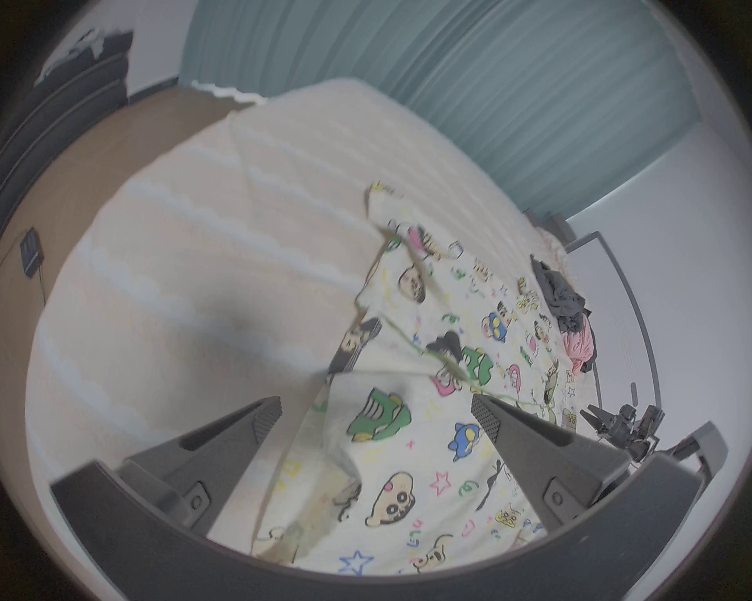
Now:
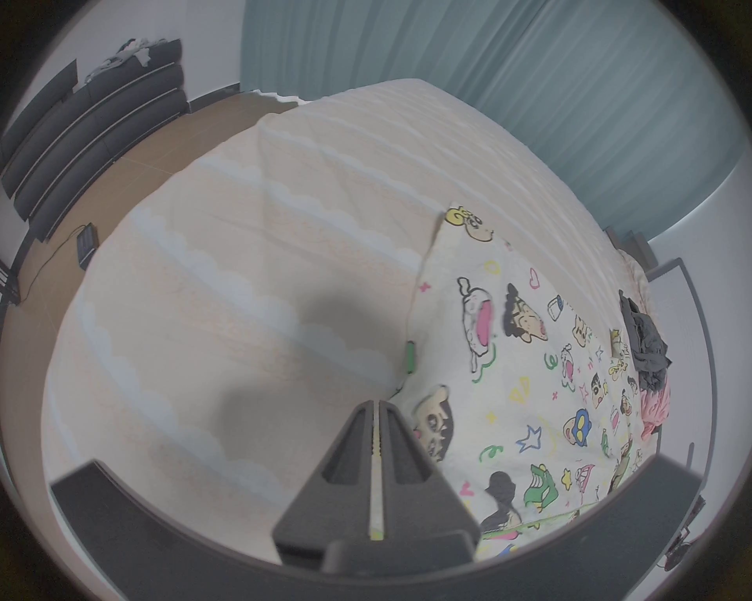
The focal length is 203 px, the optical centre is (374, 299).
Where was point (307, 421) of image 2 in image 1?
[293, 299]
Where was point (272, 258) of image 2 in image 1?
[259, 211]
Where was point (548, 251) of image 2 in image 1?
[452, 217]
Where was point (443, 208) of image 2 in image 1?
[368, 185]
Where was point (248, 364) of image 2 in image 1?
[252, 268]
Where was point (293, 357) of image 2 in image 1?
[281, 264]
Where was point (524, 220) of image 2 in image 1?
[433, 195]
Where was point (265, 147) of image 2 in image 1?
[238, 140]
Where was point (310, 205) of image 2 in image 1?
[278, 181]
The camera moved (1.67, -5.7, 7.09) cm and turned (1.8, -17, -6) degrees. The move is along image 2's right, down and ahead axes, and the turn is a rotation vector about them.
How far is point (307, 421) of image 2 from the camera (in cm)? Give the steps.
In image 1: (293, 299)
Lens distortion: too large to triangulate
Estimated depth ≈ 8.5 cm
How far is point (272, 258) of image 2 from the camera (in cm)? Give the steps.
In image 1: (259, 211)
Lens distortion: too large to triangulate
Estimated depth ≈ 11.1 cm
